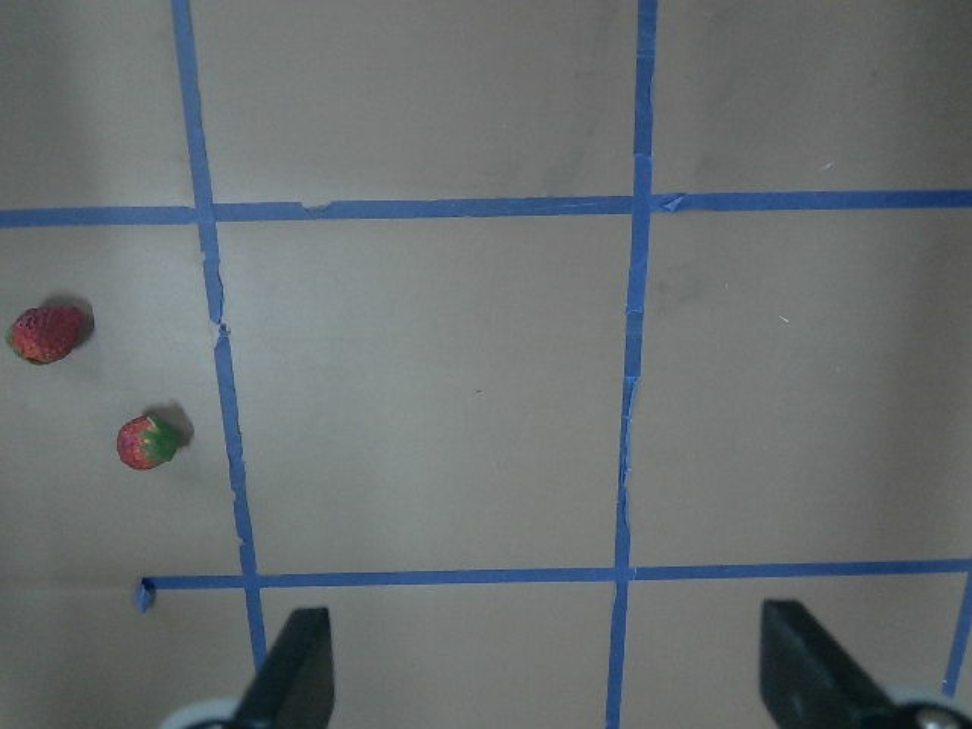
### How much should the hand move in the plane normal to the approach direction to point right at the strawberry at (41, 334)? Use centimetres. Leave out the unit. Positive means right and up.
(-25.8, 5.1)

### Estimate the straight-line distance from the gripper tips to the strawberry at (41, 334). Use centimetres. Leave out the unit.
34.7

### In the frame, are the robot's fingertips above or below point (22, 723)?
above

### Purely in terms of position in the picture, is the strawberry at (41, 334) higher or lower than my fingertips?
higher

